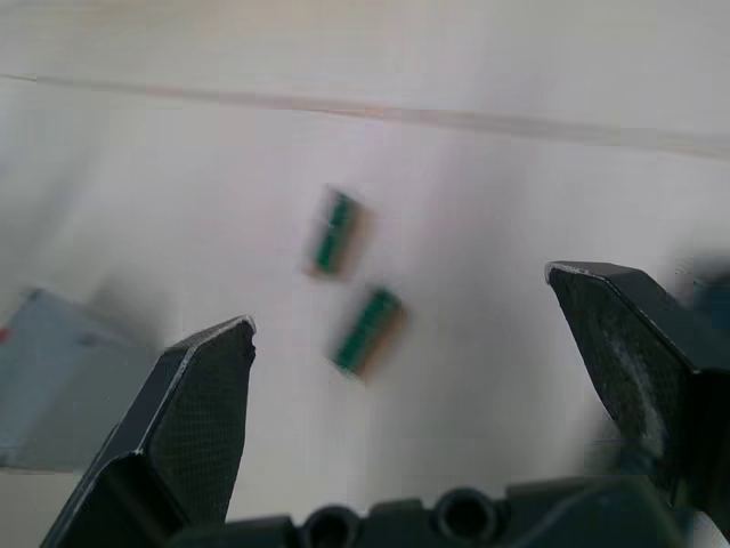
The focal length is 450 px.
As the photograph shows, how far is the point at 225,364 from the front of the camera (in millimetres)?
89

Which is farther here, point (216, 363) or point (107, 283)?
point (107, 283)

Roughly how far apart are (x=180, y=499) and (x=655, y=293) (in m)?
0.081

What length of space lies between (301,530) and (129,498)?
2.5cm

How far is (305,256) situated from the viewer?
0.255 meters

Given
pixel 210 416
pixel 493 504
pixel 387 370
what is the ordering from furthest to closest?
1. pixel 387 370
2. pixel 210 416
3. pixel 493 504

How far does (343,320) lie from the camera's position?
0.752ft

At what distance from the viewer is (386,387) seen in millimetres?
208

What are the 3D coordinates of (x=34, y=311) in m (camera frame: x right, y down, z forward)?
(-0.160, 0.020, 0.212)

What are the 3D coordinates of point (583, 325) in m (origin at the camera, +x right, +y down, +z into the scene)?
(0.044, 0.011, 0.088)

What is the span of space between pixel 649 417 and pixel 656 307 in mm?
17

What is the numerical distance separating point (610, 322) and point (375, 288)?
0.162 m

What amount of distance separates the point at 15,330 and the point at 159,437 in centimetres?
19.8

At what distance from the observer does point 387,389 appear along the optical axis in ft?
0.681

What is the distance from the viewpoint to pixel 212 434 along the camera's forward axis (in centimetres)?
7.8

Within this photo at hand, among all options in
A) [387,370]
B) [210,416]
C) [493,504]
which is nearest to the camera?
[493,504]

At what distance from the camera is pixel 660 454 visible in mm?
66

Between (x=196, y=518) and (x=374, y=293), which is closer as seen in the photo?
(x=196, y=518)

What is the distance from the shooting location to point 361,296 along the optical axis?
23.4 centimetres

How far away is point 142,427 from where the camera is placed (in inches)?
2.52

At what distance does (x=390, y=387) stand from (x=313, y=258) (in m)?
0.085

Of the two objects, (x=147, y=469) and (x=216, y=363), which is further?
(x=216, y=363)

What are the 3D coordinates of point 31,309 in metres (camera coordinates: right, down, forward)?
(-0.162, 0.019, 0.213)
